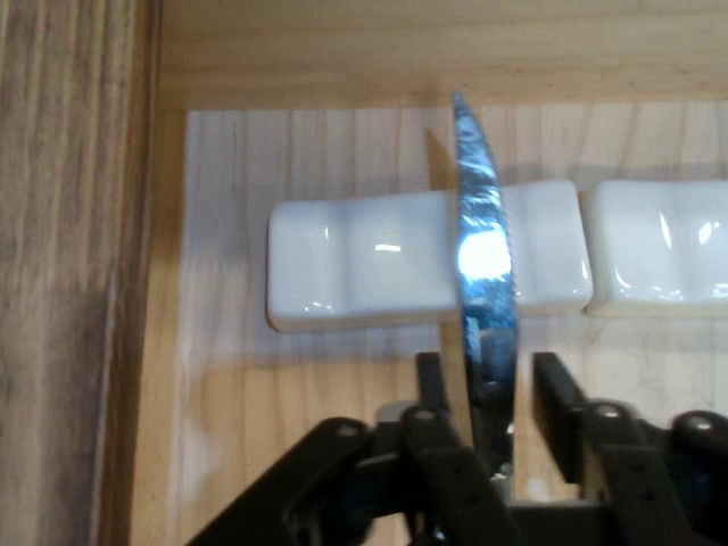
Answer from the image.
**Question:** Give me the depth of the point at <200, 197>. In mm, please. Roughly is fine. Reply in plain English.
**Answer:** 256 millimeters.

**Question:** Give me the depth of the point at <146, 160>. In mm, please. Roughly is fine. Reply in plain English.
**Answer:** 153 millimeters.

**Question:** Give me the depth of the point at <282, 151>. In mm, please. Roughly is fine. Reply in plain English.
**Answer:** 257 millimeters.

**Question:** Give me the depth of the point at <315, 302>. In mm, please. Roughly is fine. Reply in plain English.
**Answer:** 227 millimeters.

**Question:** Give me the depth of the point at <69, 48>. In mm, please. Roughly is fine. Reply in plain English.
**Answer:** 148 millimeters.

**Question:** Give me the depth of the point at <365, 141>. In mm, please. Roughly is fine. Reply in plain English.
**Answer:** 255 millimeters.

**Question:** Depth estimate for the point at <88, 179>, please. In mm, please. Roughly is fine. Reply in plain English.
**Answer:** Close to 143 millimeters.

